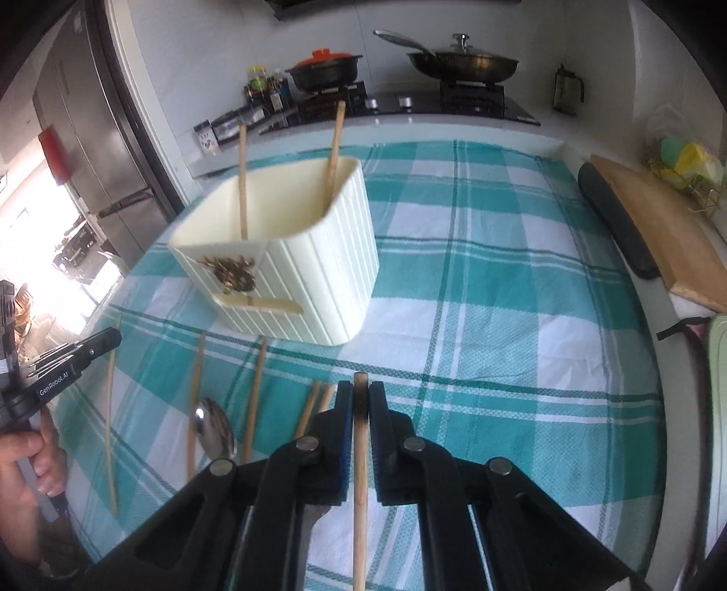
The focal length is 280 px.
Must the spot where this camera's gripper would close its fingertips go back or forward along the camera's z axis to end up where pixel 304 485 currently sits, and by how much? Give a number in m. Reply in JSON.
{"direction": "back", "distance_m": 0.068}

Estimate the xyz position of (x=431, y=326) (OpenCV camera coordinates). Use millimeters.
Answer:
(65, 11, 246)

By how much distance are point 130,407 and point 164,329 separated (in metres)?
0.119

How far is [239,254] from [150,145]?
80.5 centimetres

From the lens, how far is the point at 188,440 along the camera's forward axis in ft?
0.701

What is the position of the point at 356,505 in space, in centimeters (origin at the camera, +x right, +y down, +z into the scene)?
(-0.2, 8.7, 10.6)

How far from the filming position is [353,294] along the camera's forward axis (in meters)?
0.227

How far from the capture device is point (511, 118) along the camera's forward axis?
1.489 ft

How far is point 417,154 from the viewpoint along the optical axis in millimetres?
475

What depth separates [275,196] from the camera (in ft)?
0.861

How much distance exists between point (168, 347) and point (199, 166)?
68.5 centimetres

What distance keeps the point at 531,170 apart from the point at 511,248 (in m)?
0.267

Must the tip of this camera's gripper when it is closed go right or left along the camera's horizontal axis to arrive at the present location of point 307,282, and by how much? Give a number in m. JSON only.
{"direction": "left", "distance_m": 0.036}

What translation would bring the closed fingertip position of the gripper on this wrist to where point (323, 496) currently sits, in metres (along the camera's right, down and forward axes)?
(-0.010, 0.010, -0.069)

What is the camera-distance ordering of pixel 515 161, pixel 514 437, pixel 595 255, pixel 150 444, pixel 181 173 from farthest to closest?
pixel 181 173
pixel 515 161
pixel 595 255
pixel 150 444
pixel 514 437

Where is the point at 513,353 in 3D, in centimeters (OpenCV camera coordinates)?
(13.3, 3.4, 21.3)

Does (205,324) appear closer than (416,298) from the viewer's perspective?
No

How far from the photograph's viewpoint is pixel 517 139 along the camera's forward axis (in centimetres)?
41.7

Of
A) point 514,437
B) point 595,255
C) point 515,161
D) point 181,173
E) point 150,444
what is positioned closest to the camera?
point 514,437

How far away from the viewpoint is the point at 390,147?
0.510 metres

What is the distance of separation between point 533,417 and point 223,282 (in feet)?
0.877

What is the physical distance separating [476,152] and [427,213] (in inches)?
10.18

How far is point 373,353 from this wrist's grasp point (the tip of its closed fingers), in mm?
113

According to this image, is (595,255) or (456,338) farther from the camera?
(595,255)

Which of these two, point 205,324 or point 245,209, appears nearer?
point 245,209

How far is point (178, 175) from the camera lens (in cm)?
65.4

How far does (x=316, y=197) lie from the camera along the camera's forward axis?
25.1cm
